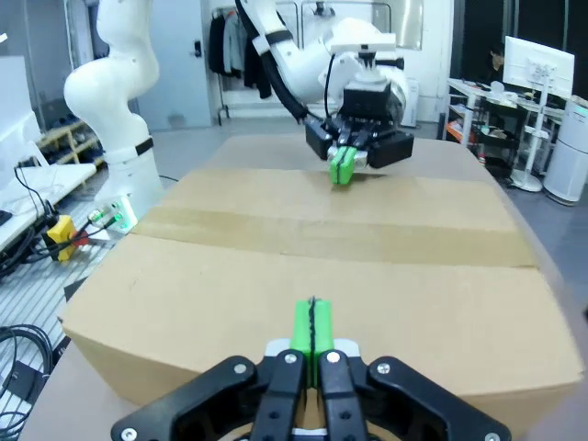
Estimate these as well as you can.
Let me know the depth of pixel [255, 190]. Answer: About 32.3 cm.
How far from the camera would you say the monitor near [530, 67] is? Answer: About 191.0 cm.
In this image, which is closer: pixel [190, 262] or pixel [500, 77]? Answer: Pixel [190, 262].
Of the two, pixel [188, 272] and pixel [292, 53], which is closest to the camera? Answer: Pixel [188, 272].
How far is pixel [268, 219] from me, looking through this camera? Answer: About 28.0 cm.
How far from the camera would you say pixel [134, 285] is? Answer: About 21.3 cm.
